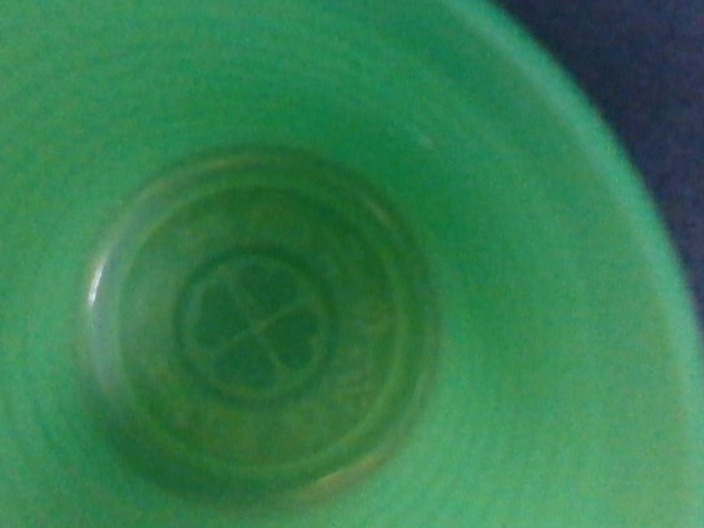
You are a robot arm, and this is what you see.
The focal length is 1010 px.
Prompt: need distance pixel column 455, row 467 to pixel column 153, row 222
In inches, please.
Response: 2.2 inches.

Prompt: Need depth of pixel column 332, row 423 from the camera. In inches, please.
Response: 5.8 inches.

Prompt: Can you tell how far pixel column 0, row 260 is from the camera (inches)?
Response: 4.7 inches.

